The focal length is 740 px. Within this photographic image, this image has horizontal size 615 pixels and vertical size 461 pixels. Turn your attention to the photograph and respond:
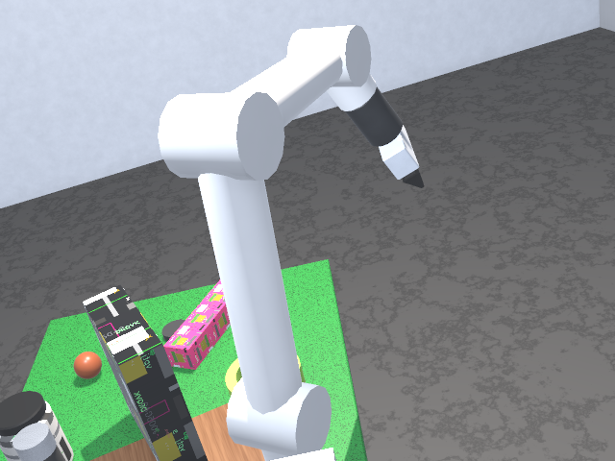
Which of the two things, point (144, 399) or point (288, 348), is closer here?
point (288, 348)

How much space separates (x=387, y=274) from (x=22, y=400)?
1.997 meters

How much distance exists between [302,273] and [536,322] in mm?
1369

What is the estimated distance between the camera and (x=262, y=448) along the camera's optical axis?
0.774 m

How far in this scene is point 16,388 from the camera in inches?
106.77

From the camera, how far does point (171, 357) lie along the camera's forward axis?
114.0 centimetres

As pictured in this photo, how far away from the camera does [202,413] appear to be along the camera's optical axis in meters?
1.043

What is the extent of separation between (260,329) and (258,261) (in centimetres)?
7.2

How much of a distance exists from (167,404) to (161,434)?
4.1 centimetres

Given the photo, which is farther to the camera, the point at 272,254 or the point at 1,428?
the point at 1,428

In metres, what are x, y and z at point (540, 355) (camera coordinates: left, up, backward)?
(-0.721, -0.388, -2.283)

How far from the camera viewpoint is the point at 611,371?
7.102 feet

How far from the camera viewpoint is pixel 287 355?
2.429ft

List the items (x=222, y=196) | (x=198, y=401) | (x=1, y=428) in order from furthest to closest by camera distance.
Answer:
(x=198, y=401) → (x=1, y=428) → (x=222, y=196)

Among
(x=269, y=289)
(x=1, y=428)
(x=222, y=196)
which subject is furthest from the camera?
(x=1, y=428)

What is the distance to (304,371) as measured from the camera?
3.530 ft

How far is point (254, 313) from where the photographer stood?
709 mm

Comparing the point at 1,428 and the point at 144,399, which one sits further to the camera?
the point at 1,428

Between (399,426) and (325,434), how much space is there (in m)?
1.422

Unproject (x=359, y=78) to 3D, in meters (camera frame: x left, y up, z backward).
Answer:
(-0.068, 0.198, -0.961)

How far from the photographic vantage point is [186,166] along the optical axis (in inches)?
25.98

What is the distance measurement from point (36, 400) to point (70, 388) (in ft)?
0.639

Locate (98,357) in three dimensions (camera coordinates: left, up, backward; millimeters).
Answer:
(329, -201, -1163)
